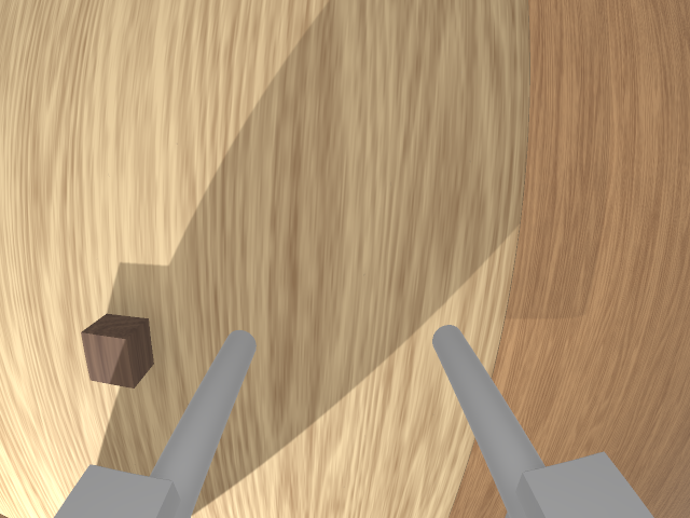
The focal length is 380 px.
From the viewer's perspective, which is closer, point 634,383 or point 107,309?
point 107,309

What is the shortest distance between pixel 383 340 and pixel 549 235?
0.957m

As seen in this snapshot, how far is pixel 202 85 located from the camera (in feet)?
0.794

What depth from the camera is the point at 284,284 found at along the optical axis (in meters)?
0.278

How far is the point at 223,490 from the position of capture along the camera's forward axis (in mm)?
321

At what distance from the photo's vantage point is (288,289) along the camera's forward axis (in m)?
0.279

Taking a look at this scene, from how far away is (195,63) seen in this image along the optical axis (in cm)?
23.8

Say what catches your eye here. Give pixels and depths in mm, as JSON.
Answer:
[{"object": "block", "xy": [118, 350], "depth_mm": 238}]

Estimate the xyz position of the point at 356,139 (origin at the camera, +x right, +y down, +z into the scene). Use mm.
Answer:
(8, -84, 258)

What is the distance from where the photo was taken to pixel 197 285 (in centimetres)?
27.4

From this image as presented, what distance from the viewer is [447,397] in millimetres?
309

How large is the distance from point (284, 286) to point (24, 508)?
55.5 centimetres

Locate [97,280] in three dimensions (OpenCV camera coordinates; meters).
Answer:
(-0.204, 0.017, 0.267)

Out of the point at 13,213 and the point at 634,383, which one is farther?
the point at 634,383

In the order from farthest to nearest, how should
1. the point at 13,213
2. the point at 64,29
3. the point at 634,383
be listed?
1. the point at 634,383
2. the point at 13,213
3. the point at 64,29

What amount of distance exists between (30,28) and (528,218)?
1154mm

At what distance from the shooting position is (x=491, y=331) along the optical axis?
0.298 meters

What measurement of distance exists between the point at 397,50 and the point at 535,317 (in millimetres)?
1072
